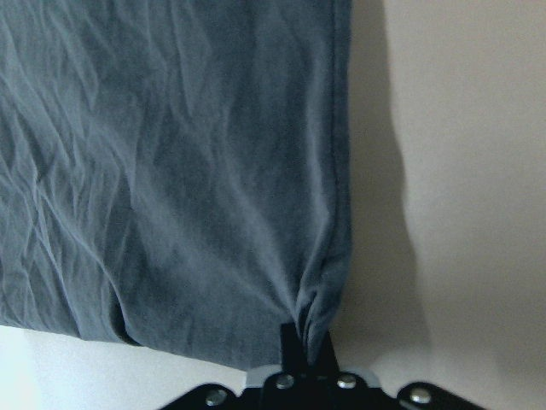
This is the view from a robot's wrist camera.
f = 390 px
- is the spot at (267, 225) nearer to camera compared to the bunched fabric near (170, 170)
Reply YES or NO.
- YES
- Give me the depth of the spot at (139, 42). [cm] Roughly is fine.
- 19 centimeters
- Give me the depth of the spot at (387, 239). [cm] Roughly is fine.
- 15 centimeters
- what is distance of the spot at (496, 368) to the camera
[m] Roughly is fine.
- 0.13 meters
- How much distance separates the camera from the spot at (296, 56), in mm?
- 152 millimeters
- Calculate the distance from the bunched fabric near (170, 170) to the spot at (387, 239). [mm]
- 106 millimeters
